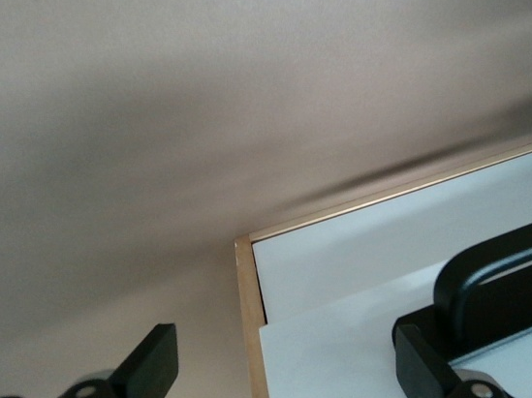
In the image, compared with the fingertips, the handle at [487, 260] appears higher.
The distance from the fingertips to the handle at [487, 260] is 87 millimetres.
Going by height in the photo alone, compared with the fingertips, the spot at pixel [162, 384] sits lower.
